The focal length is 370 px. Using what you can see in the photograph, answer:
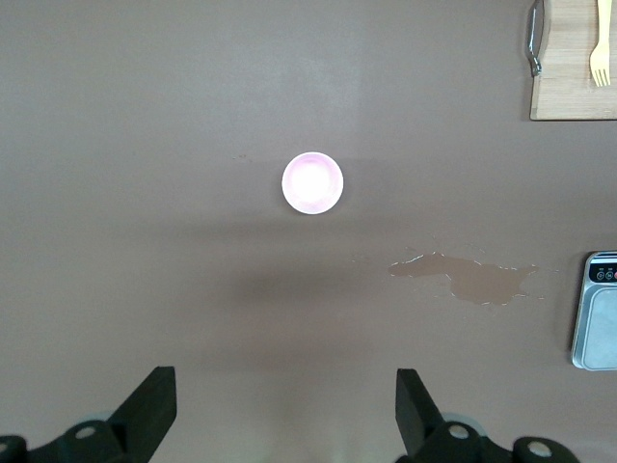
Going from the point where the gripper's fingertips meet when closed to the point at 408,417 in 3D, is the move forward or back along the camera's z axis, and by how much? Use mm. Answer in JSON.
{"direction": "back", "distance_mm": 32}

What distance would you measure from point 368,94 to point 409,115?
65 millimetres

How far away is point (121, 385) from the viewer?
0.608 meters

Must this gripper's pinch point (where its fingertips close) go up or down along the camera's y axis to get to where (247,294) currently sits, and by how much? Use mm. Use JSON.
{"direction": "down", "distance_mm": 29}

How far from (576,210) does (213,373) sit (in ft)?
2.072

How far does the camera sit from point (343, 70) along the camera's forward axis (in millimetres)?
510

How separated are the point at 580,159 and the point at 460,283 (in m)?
0.256

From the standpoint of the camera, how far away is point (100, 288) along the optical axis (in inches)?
22.33

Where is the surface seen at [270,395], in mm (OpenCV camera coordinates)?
(-69, 270, 627)

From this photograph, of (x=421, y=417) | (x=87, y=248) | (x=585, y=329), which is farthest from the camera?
(x=585, y=329)

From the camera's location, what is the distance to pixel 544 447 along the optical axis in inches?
3.70

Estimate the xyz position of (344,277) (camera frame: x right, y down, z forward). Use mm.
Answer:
(52, 65, 583)

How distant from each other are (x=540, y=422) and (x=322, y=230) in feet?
1.759

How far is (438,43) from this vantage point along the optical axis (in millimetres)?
508

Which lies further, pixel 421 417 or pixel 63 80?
pixel 63 80

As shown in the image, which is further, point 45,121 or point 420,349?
point 420,349

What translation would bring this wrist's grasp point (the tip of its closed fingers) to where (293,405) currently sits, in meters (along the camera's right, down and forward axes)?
(-0.020, 0.227, 0.469)

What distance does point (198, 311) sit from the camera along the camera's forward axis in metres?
0.584

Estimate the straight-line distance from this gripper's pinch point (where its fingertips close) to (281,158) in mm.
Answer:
410

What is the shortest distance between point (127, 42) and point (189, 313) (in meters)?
0.391

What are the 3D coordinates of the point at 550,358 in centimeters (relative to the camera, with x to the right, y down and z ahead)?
(41.2, 21.1, 63.6)

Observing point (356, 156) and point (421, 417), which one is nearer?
point (421, 417)

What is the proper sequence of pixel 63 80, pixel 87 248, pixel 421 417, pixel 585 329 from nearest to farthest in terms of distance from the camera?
1. pixel 421 417
2. pixel 63 80
3. pixel 87 248
4. pixel 585 329

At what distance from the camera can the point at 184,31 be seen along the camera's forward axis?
48.8 cm

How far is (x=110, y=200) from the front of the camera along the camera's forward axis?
536 mm

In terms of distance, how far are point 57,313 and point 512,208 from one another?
2.362ft

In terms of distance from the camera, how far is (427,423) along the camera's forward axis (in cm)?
11.3
